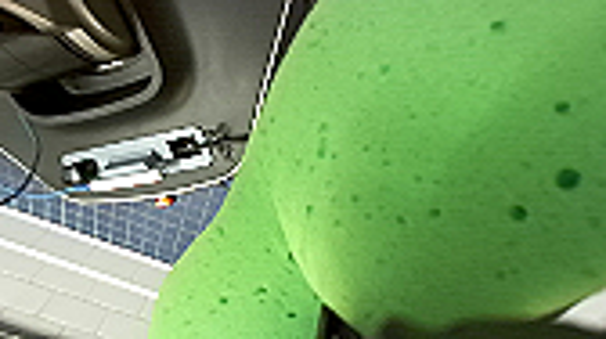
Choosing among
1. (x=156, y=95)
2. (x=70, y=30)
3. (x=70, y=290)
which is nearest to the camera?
(x=70, y=30)

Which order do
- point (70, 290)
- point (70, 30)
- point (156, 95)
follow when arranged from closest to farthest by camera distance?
point (70, 30), point (156, 95), point (70, 290)

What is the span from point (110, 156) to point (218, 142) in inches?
6.21

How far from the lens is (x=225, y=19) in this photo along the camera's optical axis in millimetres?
332

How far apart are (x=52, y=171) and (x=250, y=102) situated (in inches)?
12.71

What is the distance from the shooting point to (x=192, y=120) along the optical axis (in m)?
0.39

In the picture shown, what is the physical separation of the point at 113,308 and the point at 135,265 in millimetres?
136

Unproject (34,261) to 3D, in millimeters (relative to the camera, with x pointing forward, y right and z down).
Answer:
(969, -807, 277)

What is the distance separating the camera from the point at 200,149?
40.6 centimetres

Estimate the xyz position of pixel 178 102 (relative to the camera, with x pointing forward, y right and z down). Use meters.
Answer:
(0.384, -0.141, -0.085)

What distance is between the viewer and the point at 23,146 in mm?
442

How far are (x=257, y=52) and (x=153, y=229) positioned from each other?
0.79 meters

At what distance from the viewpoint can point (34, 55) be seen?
29.9cm

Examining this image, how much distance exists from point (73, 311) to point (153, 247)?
0.882 feet

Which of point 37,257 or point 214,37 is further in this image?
point 37,257

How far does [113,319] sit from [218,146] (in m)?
0.79

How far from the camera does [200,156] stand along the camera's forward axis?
1.351 ft

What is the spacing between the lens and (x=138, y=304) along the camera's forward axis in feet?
3.05

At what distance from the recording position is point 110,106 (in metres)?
0.37

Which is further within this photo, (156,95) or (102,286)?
(102,286)

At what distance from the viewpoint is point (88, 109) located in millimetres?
378

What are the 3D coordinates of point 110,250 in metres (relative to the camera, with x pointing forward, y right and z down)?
(1.027, -0.604, 0.257)

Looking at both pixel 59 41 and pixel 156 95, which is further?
pixel 156 95
